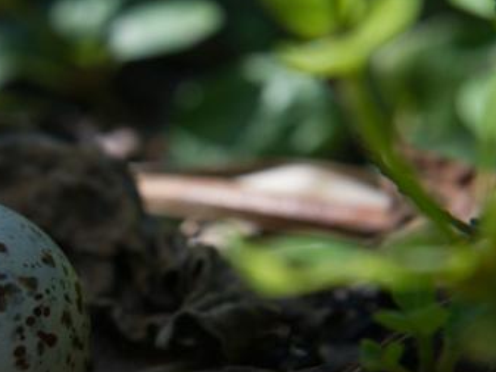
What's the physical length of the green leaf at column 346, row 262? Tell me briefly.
I'd say 16mm.
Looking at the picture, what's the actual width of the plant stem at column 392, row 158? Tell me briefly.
I'd put it at 2mm.
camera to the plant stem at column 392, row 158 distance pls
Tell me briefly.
Depth: 153mm.
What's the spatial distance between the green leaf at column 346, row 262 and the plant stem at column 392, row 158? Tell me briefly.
21mm
